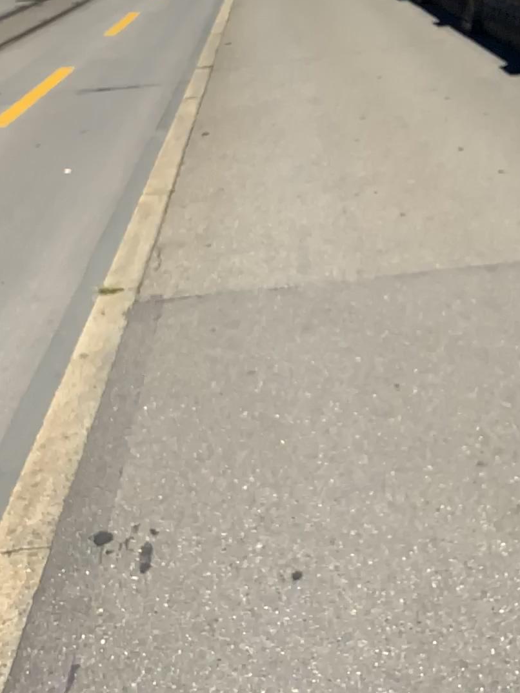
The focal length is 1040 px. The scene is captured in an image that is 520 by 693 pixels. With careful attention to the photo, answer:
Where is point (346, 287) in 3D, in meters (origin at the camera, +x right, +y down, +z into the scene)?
(0.31, -0.21, 3.74)

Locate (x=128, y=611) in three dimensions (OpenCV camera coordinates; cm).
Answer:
(-26, 53, 219)

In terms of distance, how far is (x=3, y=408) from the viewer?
3.27 metres

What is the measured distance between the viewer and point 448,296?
356cm

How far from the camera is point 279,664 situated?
1.99 meters

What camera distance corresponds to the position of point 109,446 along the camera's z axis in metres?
2.83

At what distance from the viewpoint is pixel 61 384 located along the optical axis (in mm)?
3261

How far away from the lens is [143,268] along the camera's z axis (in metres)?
4.08

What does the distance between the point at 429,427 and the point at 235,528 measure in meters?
0.62

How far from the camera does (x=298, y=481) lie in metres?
2.57

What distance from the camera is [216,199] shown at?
4.70 m

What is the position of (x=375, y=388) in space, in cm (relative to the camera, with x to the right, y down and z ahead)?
(33, 12, 296)

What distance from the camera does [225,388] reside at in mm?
3064
